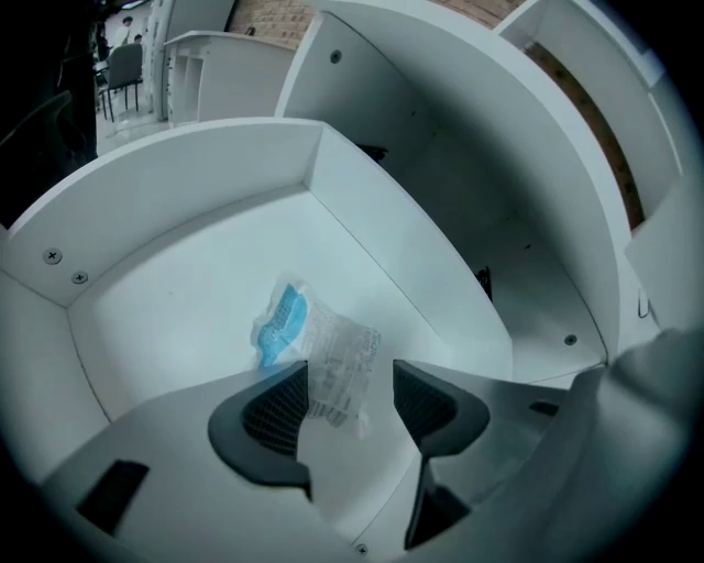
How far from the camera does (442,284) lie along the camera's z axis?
0.570 feet

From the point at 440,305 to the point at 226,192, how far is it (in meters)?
0.264

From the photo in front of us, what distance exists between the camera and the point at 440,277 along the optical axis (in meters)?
0.172

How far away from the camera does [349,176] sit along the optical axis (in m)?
0.172

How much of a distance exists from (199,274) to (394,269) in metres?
0.200

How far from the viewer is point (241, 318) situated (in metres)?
0.116

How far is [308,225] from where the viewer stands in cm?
18.8

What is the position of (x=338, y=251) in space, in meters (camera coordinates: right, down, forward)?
(-0.015, -0.035, 0.191)

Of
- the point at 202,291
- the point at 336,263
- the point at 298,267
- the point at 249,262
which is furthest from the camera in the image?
the point at 336,263

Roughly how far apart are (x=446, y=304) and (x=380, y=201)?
0.455 ft

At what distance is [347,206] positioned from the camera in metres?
0.195

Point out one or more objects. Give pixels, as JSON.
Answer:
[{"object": "crumpled wrapper", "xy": [319, 348]}, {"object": "drawer", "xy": [198, 199]}]

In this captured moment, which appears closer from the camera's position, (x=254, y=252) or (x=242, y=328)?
(x=242, y=328)

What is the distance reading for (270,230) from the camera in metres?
0.162

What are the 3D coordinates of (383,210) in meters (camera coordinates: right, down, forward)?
(0.035, -0.078, 0.174)

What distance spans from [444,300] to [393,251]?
0.084m

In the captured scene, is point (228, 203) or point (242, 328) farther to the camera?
point (228, 203)

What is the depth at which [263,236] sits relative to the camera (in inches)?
6.12
